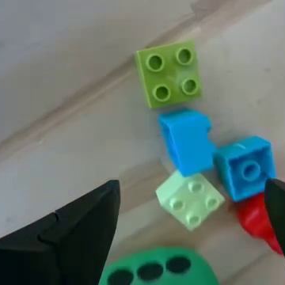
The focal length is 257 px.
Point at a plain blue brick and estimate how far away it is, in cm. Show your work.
Pixel: (184, 140)
Opposite edges: (180, 109), (200, 172)
Apparent span = sqrt((200 - 180)^2 + (172 - 109)^2) = 66 px
Physical span ≈ 3.9 cm
Depth = focal length * physical span / apparent span = 257 * 3.9 / 66 = 15.2 cm
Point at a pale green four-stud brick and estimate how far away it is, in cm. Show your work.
Pixel: (189, 199)
Opposite edges: (169, 177), (206, 216)
Apparent span = sqrt((206 - 169)^2 + (216 - 177)^2) = 54 px
Physical span ≈ 3.5 cm
Depth = focal length * physical span / apparent span = 257 * 3.5 / 54 = 16.7 cm
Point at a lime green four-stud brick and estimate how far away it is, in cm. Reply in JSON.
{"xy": [168, 73], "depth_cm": 13.9}
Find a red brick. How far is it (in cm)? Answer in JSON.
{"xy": [258, 219], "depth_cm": 17.5}
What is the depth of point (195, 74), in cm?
14.2
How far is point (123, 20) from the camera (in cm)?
14.3
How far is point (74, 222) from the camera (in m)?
0.068
